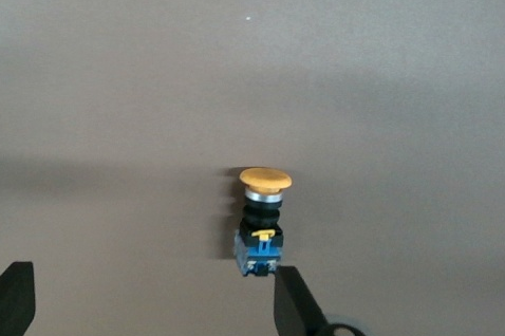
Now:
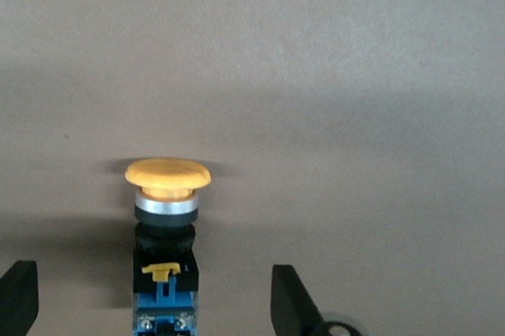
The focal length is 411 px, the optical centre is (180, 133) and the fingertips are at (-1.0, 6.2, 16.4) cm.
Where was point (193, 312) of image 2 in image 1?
[279, 258]
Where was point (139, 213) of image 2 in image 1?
[247, 200]
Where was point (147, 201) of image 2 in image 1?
[253, 193]
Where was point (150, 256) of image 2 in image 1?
[254, 226]
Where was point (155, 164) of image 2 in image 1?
[259, 172]
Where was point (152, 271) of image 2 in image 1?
[259, 234]
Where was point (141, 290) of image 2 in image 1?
[250, 245]
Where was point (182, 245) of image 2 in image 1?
[273, 220]
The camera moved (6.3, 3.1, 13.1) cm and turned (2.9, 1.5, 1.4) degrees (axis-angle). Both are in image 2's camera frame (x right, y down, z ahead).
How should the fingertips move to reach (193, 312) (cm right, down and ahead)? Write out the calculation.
In image 1: (279, 258)
Lens distortion: small
Without the rotation = (279, 258) rotated by (-2.9, -1.5, -1.4) degrees = (273, 278)
Parallax in x = 273 - 193 = 80 px
Pixels from centre = 273 - 180 = 93 px
Depth = (focal length * move right - pixels from centre * move ahead) / parallax = (411 * 6.3 - 93 * 13.1) / 80 = (2589.3 - 1218.3) / 80 = 1371 / 80 = 17.1 cm
Right of the camera = (x - centre x) * depth / focal length = (193 - 180) * 17.1 / 411 = 0.5 cm
Down from the camera = (y - centre y) * depth / focal length = (312 - 133) * 17.1 / 411 = 7.4 cm
From the fingertips = (right, down, depth) - fingertips = (0.5, 7.4, 17.1) - (-1.0, 6.2, 16.4) = (1.5, 1.2, 0.7) cm
Would closing now pinch that exact spot? maybe
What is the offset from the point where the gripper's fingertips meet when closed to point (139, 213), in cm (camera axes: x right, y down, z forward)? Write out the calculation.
In image 1: (247, 200)
Lens distortion: small
Without the rotation = (247, 200) rotated by (-2.9, -1.5, -1.4) degrees = (238, 220)
Parallax in x = 238 - 139 = 99 px
Pixels from centre = 238 - 180 = 58 px
Depth = (focal length * move right - pixels from centre * move ahead) / parallax = (411 * 6.3 - 58 * 13.1) / 99 = (2589.3 - 759.8) / 99 = 1829.5 / 99 = 18.5 cm
Right of the camera = (x - centre x) * depth / focal length = (139 - 180) * 18.5 / 411 = -1.8 cm
Down from the camera = (y - centre y) * depth / focal length = (213 - 133) * 18.5 / 411 = 3.6 cm
From the fingertips = (right, down, depth) - fingertips = (-1.8, 3.6, 18.5) - (-1.0, 6.2, 16.4) = (-0.8, -2.6, 2.1) cm
Would closing now pinch that exact spot? no
